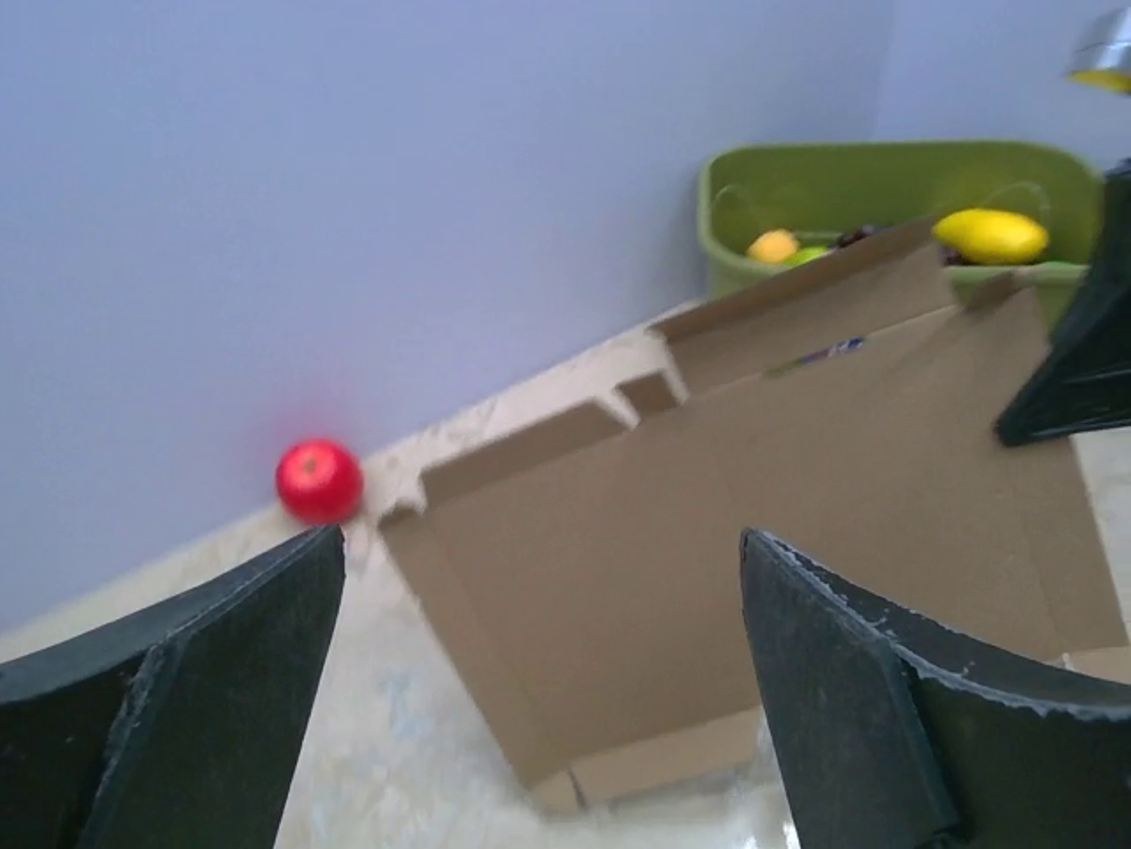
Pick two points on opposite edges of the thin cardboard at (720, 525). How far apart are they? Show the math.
Actual size ≈ 29.3 cm
Endpoints: (429, 615), (993, 441)
Apparent size = √((993 - 429)² + (615 - 441)²) = 590 px
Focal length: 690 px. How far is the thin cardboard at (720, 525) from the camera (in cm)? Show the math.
Depth = focal length × actual size / apparent size = 690 × 29.3 / 590 = 34.3 cm
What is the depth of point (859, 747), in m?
0.087
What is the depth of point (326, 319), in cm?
60.4
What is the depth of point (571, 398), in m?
0.735
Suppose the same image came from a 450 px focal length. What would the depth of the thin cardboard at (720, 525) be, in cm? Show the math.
Depth = focal length × actual size / apparent size = 450 × 29.3 / 590 = 22.3 cm
